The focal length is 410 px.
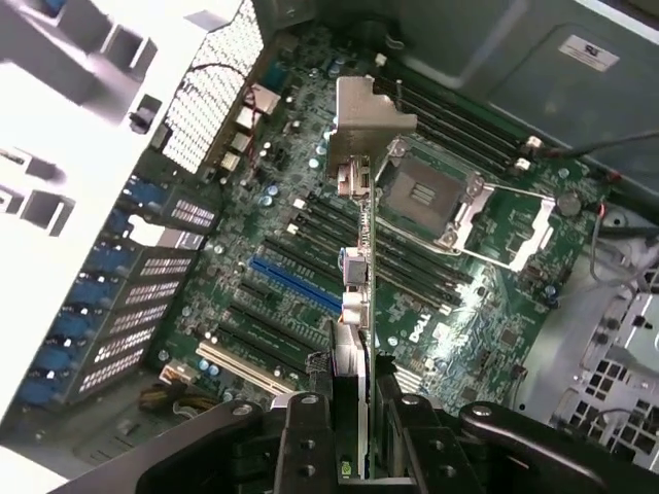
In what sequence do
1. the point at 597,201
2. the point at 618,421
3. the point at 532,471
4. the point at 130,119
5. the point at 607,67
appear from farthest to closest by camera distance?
1. the point at 597,201
2. the point at 618,421
3. the point at 607,67
4. the point at 130,119
5. the point at 532,471

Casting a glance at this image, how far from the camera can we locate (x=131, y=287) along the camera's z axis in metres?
0.243

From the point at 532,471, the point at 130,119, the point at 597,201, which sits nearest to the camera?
the point at 532,471

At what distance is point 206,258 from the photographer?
13.39 inches

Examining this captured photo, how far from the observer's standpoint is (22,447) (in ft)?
0.655

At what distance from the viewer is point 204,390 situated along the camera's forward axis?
337 millimetres

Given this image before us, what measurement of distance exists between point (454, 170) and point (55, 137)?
35.0 cm

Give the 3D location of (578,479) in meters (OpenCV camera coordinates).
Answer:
(0.049, 0.044, 0.078)

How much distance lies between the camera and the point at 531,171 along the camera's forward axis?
343mm

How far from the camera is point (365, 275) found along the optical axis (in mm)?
147

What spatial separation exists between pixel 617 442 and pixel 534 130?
25.2 centimetres

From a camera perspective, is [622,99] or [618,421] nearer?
[622,99]

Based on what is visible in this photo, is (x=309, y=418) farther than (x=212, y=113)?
No

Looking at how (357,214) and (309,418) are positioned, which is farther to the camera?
(357,214)

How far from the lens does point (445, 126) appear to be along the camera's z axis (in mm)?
342

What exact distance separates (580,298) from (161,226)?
34.4 centimetres

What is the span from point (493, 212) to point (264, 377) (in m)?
0.234

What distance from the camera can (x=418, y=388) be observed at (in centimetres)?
33.5

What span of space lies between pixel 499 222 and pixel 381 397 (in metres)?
0.268

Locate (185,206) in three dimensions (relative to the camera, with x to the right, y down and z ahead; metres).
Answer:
(-0.092, -0.030, 0.262)

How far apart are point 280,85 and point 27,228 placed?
0.256 m

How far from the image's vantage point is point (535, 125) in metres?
0.333

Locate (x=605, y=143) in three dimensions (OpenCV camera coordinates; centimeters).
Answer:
(19.3, -7.6, 27.9)
